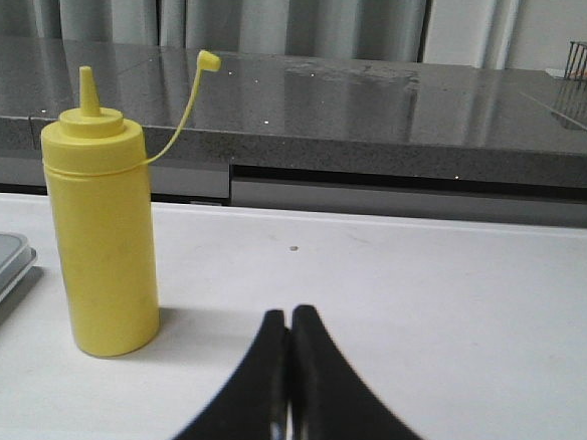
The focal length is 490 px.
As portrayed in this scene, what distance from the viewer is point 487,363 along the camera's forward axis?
0.375 m

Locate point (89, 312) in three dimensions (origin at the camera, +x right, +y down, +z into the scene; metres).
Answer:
(-0.136, 0.062, 0.333)

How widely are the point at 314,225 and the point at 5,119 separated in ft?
1.198

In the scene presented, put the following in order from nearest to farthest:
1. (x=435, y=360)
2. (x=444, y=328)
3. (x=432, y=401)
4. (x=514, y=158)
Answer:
1. (x=432, y=401)
2. (x=435, y=360)
3. (x=444, y=328)
4. (x=514, y=158)

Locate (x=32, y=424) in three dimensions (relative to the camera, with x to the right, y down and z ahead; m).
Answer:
(-0.159, 0.124, 0.305)

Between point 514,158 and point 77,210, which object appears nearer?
point 77,210

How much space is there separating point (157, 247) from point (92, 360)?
0.539 ft

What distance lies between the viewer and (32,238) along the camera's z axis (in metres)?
0.505

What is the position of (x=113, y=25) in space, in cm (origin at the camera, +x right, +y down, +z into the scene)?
(-40.7, -43.9, 111.4)

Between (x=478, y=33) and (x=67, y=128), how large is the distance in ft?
3.288

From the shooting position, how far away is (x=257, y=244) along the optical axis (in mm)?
521

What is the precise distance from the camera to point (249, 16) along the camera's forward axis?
3.663 feet

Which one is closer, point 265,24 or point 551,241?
point 551,241

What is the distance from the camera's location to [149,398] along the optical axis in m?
0.328

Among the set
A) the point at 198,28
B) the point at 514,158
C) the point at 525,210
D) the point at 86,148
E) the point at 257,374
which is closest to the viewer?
the point at 257,374

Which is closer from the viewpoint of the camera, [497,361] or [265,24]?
[497,361]

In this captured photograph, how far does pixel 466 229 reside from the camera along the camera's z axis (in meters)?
0.577

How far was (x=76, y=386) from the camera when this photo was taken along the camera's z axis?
334 mm

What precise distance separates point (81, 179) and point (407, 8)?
966 millimetres

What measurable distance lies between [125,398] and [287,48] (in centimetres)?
94.8

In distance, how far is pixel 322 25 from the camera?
1.128 meters

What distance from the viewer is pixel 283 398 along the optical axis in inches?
3.17

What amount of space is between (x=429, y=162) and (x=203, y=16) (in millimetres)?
750
